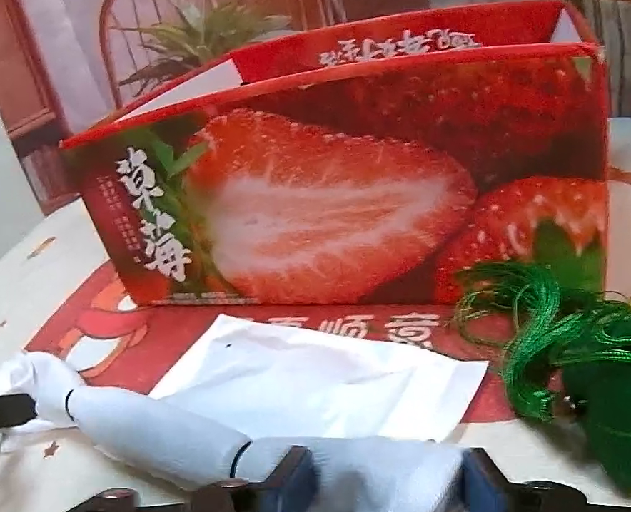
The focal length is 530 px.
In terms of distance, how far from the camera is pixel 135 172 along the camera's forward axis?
0.305 m

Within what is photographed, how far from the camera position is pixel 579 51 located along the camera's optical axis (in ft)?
0.612

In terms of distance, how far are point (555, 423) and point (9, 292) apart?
1.768ft

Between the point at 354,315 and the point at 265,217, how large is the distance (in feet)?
0.235

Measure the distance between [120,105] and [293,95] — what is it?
0.751 metres

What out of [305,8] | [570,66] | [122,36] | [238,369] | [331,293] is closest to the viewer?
[570,66]

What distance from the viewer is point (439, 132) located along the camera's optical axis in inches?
8.91

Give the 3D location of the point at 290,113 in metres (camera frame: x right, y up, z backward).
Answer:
(-0.013, 0.067, -0.246)

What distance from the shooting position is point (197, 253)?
0.321m

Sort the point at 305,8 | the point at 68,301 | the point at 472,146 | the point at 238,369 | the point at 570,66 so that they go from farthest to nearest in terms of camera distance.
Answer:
the point at 305,8
the point at 68,301
the point at 238,369
the point at 472,146
the point at 570,66

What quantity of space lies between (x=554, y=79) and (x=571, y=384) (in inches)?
4.85

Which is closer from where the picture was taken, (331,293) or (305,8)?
(331,293)

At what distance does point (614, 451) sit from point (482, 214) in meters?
0.127

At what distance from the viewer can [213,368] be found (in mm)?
277

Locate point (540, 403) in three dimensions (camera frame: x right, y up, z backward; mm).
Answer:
(84, -54, -182)

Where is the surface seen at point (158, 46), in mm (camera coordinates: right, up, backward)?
(-261, 343, -799)

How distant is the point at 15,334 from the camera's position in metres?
0.421

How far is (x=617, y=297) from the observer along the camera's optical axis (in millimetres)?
249

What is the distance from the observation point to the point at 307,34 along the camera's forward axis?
46.6cm

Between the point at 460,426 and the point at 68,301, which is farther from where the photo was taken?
the point at 68,301

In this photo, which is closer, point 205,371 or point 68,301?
point 205,371

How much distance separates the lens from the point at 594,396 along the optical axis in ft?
0.517

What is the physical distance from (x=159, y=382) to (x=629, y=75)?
638mm
